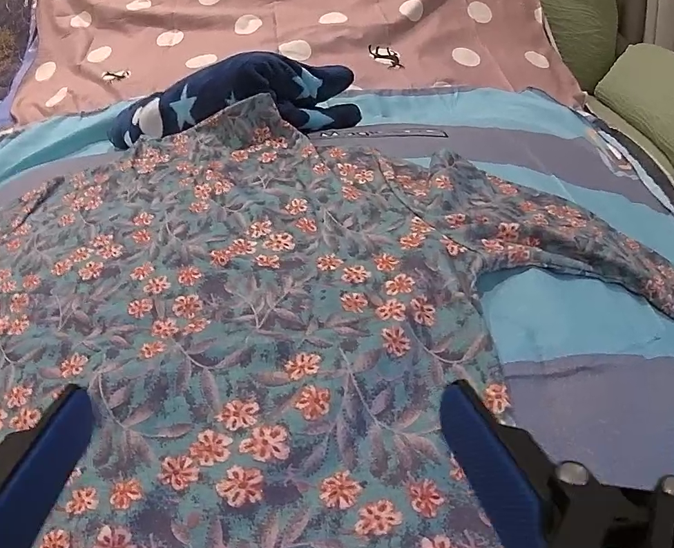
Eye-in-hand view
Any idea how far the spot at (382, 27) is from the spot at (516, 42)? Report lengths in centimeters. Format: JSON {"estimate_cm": 35.8}
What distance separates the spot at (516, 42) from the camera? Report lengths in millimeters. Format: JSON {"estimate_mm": 898}
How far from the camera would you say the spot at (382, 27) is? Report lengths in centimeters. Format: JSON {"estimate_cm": 86.6}
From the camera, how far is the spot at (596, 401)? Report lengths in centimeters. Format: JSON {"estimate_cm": 20.9}
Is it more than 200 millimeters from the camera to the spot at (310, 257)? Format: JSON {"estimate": true}
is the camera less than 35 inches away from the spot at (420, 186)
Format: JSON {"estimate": true}
